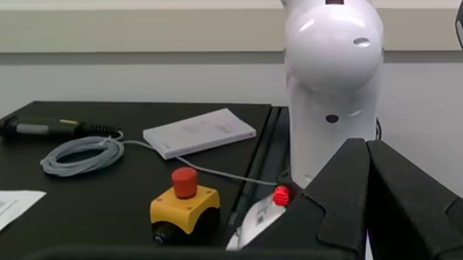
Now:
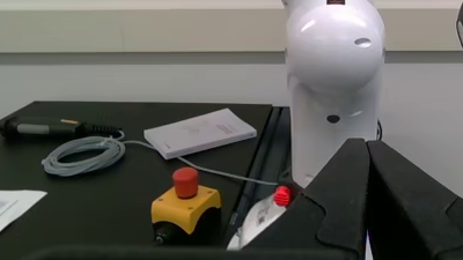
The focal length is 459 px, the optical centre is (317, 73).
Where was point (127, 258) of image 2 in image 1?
on the gripper
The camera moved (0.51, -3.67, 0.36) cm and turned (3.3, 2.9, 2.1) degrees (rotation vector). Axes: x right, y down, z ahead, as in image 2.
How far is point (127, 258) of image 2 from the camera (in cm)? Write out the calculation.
Match in image 1: it moves with the camera, so can't triangulate
Depth by eye ≈ 3.5 cm
